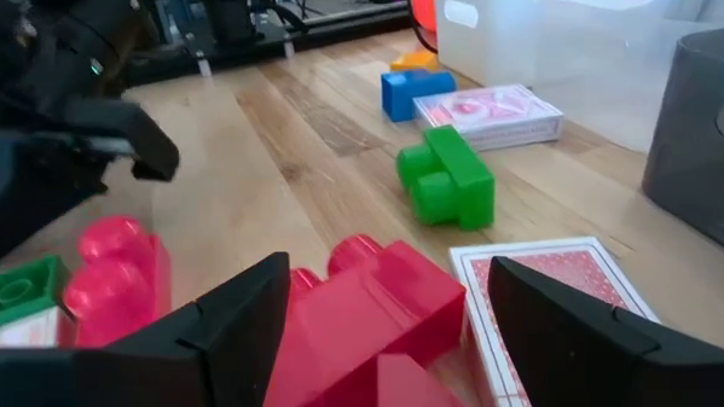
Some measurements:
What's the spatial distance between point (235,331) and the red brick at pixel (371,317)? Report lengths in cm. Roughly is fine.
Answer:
Roughly 7 cm in a straight line.
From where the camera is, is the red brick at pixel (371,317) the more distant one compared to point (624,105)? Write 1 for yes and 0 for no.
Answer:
0
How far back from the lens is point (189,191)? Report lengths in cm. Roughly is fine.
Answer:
Roughly 27 cm.
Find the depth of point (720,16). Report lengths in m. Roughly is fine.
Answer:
Looks like 0.35 m.
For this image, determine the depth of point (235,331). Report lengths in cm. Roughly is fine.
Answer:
Roughly 7 cm from the viewpoint.
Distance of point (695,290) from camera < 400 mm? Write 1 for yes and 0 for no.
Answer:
1
